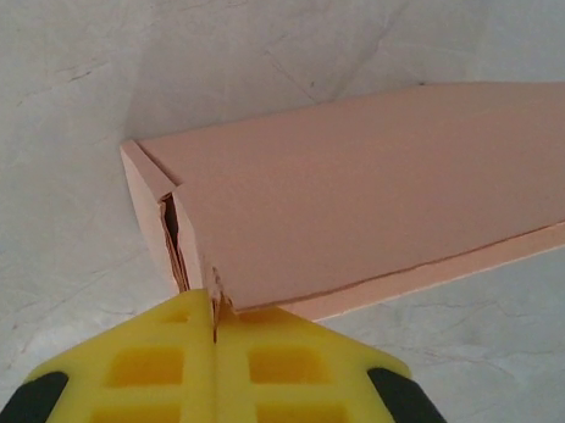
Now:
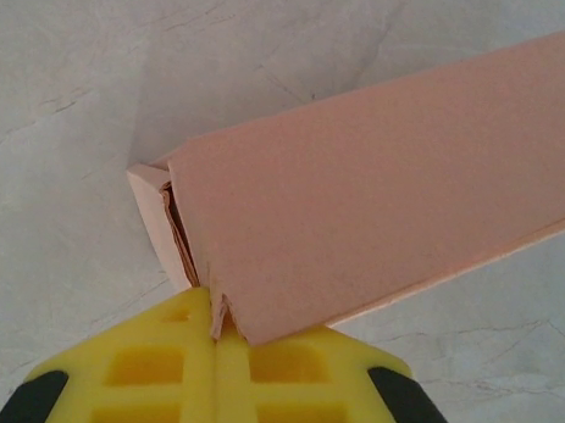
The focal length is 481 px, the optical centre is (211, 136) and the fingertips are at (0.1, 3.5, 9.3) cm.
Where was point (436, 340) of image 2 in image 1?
[395, 312]
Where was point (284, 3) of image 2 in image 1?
out of view
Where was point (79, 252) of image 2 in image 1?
[85, 210]
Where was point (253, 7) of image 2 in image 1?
out of view
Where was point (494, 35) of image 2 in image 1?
[487, 41]
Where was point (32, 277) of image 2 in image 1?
[40, 229]
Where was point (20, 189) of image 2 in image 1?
[34, 149]
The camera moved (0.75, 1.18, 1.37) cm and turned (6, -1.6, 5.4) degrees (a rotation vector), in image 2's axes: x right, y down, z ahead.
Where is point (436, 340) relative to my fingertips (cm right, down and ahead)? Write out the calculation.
Match in image 1: (395, 312)
Lens distortion: small, but the shift is too small to rely on once the turn is undone
Depth ~ 22.7 cm
Right of the camera ~ 10.7 cm
Down from the camera ~ 9.8 cm
Offset = (right, down, depth) - fingertips = (10.7, 9.8, 22.7) - (0.1, 3.5, 9.3) = (10.6, 6.3, 13.4) cm
Between the fingers? no
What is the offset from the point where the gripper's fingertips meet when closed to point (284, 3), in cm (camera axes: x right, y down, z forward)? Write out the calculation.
Match in image 1: out of view, so can't triangulate
Depth ~ 20.3 cm
Right of the camera = (x - centre x) * depth / focal length = (284 - 211) * 20.3 / 481 = 3.1 cm
Down from the camera = (y - centre y) * depth / focal length = (3 - 136) * 20.3 / 481 = -5.6 cm
Offset = (right, down, depth) - fingertips = (3.1, -5.6, 20.3) - (0.1, 3.5, 9.3) = (3.0, -9.1, 11.0) cm
Between the fingers? no
